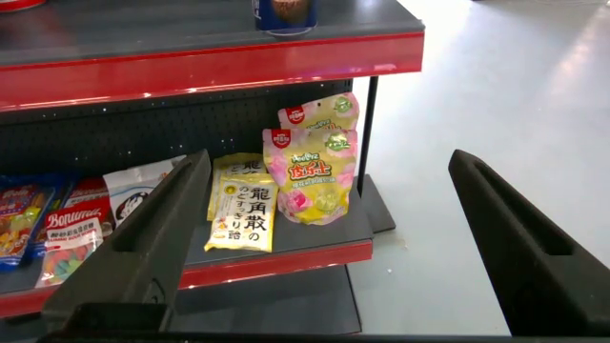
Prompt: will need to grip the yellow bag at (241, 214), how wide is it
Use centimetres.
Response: 11.8 centimetres

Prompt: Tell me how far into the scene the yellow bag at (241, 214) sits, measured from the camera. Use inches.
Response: 25.7 inches

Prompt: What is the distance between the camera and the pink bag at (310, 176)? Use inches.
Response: 23.4 inches

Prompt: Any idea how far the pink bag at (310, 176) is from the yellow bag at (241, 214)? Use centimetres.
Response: 17.2 centimetres

